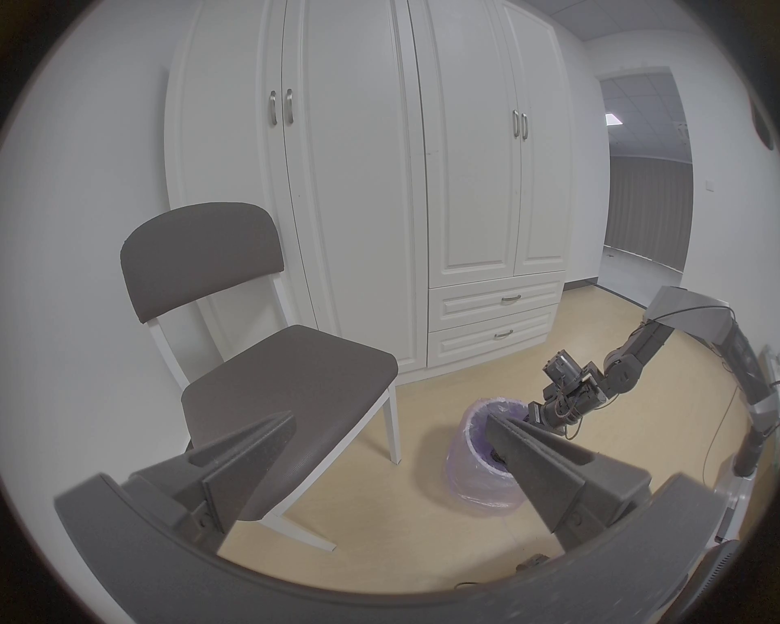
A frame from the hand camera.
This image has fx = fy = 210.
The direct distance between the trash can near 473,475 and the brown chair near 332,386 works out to 0.374 meters.
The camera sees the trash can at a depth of 0.379 meters.
